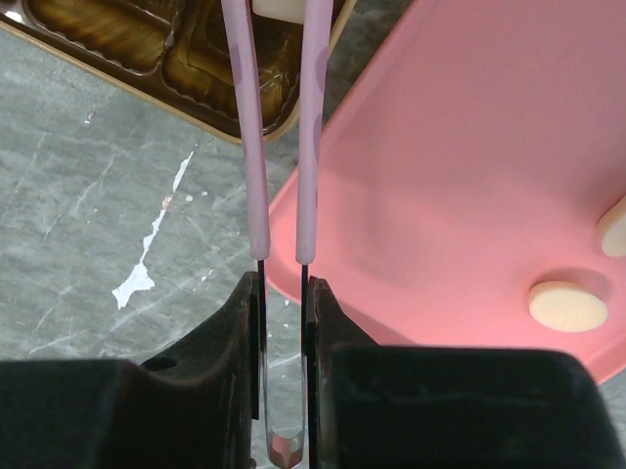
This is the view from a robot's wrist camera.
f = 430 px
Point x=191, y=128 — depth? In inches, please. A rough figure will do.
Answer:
8
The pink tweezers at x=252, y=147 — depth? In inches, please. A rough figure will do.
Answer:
5
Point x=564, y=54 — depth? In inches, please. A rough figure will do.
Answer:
7
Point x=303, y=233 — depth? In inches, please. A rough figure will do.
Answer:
5
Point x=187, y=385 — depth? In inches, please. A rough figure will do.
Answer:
2
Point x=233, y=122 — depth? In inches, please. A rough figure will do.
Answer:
6
